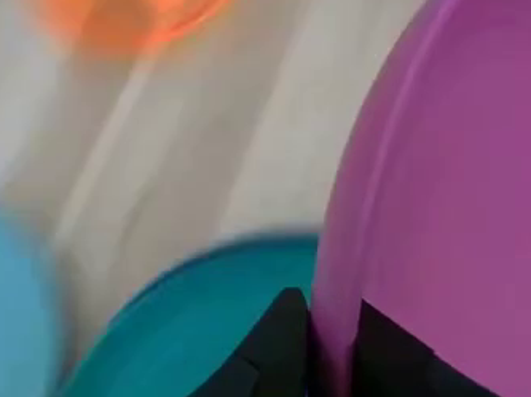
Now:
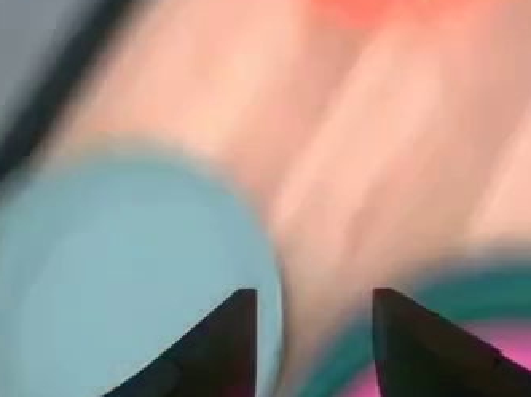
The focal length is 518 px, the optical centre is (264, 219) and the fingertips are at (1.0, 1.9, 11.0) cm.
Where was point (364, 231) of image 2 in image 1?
[130, 232]
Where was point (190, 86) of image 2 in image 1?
out of view
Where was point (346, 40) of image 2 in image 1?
[111, 70]
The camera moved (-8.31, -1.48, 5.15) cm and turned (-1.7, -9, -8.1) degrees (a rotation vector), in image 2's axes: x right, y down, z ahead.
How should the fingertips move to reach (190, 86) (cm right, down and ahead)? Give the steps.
Same point in image 1: out of view, so can't triangulate
Depth ~ 32.2 cm
Right of the camera = (x - centre x) * depth / focal length = (190 - 264) * 32.2 / 518 = -4.6 cm
Down from the camera = (y - centre y) * depth / focal length = (86 - 219) * 32.2 / 518 = -8.3 cm
From the fingertips = (right, down, depth) - fingertips = (-4.6, -8.3, 32.2) - (1.0, 1.9, 11.0) = (-5.6, -10.2, 21.2) cm
Is that point where the fingertips would close? no
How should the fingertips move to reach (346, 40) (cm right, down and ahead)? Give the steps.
Same point in image 1: (111, 70)
Lens distortion: small
Corrected for the turn = (111, 70) rotated by (1.7, 9, 8.1) degrees = (218, 44)
Disparity in x = 218 - 346 = -128 px
Pixels from centre = 218 - 264 = -46 px
Depth = (focal length * move right - pixels from centre * move ahead) / disparity = (518 * (-8.31) - (-46) * 5.15) / (-128) = (-4304.58 - (-236.9)) / (-128) = -4067.68 / (-128) = 31.8 cm
Right of the camera = (x - centre x) * depth / focal length = (346 - 264) * 31.8 / 518 = 5.0 cm
Down from the camera = (y - centre y) * depth / focal length = (40 - 219) * 31.8 / 518 = -11.0 cm
From the fingertips = (right, down, depth) - fingertips = (5.0, -11.0, 31.8) - (1.0, 1.9, 11.0) = (4.0, -12.9, 20.8) cm
Is that point where the fingertips would close? no
